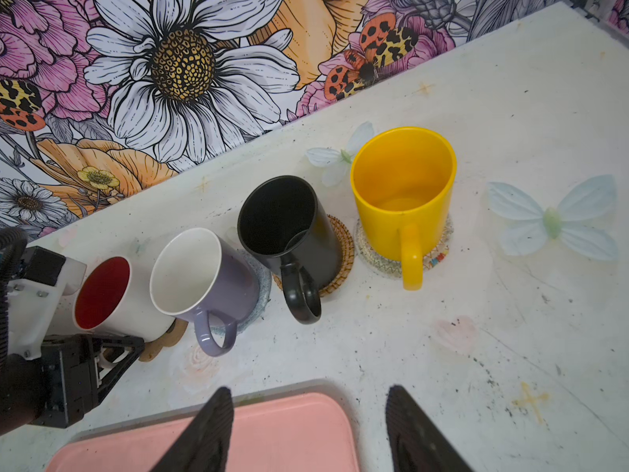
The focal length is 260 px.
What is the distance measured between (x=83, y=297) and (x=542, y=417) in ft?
1.546

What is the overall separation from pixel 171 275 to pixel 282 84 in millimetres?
325

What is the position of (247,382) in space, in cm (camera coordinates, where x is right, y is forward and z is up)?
(-7.4, 28.4, -15.2)

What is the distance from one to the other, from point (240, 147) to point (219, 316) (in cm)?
31.2

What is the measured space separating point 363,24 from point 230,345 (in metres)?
0.433

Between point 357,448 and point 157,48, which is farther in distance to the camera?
point 157,48

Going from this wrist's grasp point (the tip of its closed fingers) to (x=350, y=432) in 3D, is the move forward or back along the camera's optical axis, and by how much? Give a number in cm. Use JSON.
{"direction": "forward", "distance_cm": 13.3}

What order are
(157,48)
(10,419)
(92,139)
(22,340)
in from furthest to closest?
(92,139) > (157,48) > (22,340) > (10,419)

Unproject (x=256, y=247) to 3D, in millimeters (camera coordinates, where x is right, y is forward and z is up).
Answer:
(-57, 259, -12)

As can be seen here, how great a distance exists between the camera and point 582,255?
24.1 cm

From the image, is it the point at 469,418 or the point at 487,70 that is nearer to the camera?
the point at 469,418

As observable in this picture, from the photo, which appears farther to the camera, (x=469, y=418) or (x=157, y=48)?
(x=157, y=48)

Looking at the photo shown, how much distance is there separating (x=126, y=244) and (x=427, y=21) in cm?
58.5

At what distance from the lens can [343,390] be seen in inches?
9.85

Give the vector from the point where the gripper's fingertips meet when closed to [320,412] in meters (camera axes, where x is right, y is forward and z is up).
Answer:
(0.008, 0.152, -0.102)

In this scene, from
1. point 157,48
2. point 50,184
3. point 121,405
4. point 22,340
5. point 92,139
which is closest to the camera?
point 22,340

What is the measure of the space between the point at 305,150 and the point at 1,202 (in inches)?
24.52

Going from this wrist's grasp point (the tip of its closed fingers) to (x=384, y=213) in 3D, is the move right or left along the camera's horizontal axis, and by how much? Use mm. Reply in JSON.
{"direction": "right", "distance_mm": 56}

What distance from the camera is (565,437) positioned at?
0.192 meters

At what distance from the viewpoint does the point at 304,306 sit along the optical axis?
22.3 cm

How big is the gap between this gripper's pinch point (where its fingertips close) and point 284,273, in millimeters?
142

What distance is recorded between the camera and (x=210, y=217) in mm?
419

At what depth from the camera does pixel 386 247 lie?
0.252 m

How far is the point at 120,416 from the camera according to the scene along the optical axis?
31.2 cm

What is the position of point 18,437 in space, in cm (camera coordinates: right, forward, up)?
(-41.9, 34.8, -26.5)

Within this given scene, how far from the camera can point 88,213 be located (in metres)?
0.583

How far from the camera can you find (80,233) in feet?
1.713
